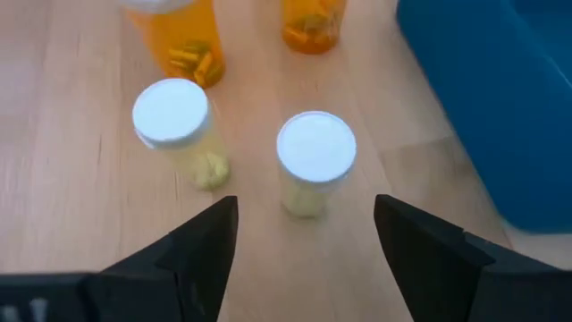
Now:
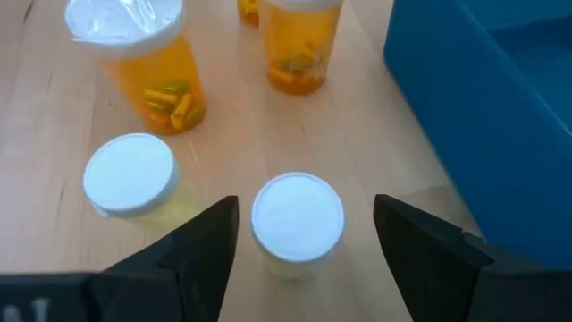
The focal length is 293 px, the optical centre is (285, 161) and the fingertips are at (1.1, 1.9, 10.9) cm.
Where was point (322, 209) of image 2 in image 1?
[337, 141]
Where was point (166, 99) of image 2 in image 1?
[189, 58]
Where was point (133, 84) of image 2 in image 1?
[161, 41]
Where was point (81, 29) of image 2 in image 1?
out of view
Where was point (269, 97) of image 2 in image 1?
[284, 56]
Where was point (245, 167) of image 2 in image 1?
[263, 121]
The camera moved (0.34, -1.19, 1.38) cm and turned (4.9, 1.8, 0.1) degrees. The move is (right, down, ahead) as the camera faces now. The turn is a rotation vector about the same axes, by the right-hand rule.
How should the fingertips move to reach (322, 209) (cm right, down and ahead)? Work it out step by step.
Same point in image 1: (337, 141)
Lens distortion: small
Corrected for the turn = (337, 141) rotated by (-4.9, -1.8, -0.1) degrees = (327, 166)
Parallax in y = 166 - 209 = -43 px
Pixels from centre = 166 - 161 = 5 px
Depth = (focal length * move down - pixels from centre * move ahead) / parallax = (293 * (-1.19) - 5 * 1.38) / (-43) = (-348.67 - 6.9) / (-43) = -355.57 / (-43) = 8.3 cm
Right of the camera = (x - centre x) * depth / focal length = (322 - 285) * 8.3 / 293 = 1.0 cm
Down from the camera = (y - centre y) * depth / focal length = (209 - 161) * 8.3 / 293 = 1.4 cm
From the fingertips = (right, down, depth) - fingertips = (1.0, 1.4, 8.3) - (1.1, 1.9, 10.9) = (-0.1, -0.5, -2.6) cm
If I closed now, would that point be between the fingertips? maybe
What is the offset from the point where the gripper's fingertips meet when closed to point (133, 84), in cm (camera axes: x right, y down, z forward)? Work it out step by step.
Same point in image 1: (161, 41)
Lens distortion: small
Corrected for the turn = (161, 41) rotated by (-4.9, -1.8, -0.1) degrees = (154, 68)
Parallax in x = 154 - 133 = 21 px
Pixels from centre = 154 - 285 = -131 px
Depth = (focal length * move right - pixels from centre * move ahead) / parallax = (293 * 0.34 - (-131) * 1.38) / 21 = (99.62 - (-180.78)) / 21 = 280.4 / 21 = 13.4 cm
Right of the camera = (x - centre x) * depth / focal length = (133 - 285) * 13.4 / 293 = -7.0 cm
Down from the camera = (y - centre y) * depth / focal length = (84 - 161) * 13.4 / 293 = -3.5 cm
From the fingertips = (right, down, depth) - fingertips = (-7.0, -3.5, 13.4) - (1.1, 1.9, 10.9) = (-8.1, -5.4, 2.5) cm
If I closed now, would that point be between the fingertips? no
